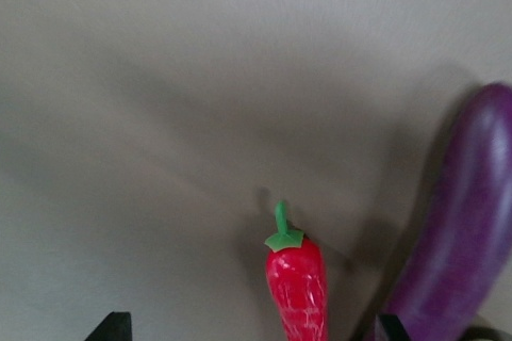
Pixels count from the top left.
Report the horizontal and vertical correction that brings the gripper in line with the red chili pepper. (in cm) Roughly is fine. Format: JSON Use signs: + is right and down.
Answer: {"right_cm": 2, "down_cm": -1}
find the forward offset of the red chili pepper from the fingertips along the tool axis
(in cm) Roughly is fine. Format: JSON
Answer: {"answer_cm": 4}
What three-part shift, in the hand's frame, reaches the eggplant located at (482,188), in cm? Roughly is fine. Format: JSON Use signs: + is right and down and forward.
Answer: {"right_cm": 9, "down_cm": -5, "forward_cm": 1}
